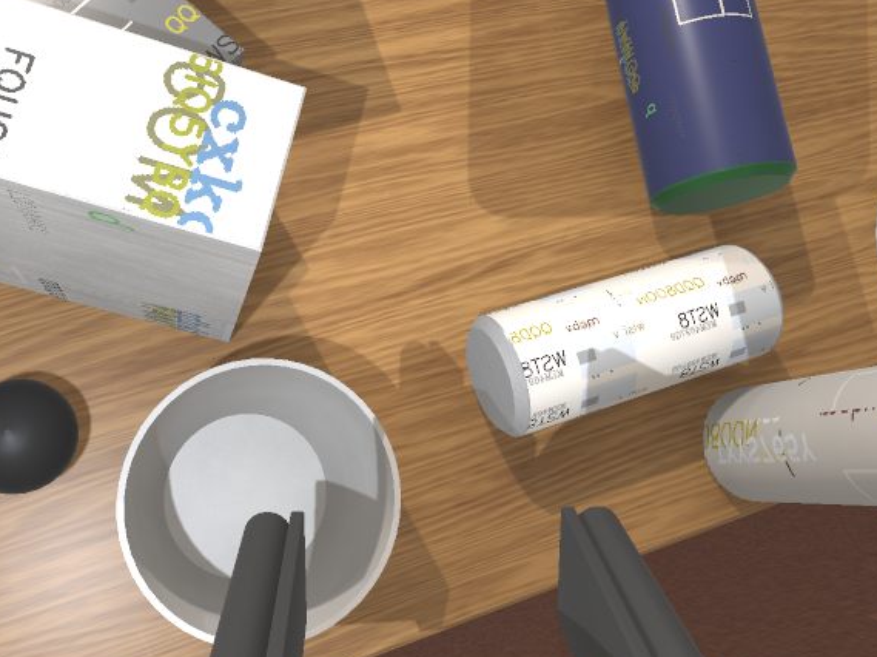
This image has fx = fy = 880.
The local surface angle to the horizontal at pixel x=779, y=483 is 90°.
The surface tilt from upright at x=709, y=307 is 88°.
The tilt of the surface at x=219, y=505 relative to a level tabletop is 0°.
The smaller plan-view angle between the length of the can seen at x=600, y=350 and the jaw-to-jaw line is 17°.
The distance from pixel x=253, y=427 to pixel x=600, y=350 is 147 mm.
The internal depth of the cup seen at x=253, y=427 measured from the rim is 78 mm.
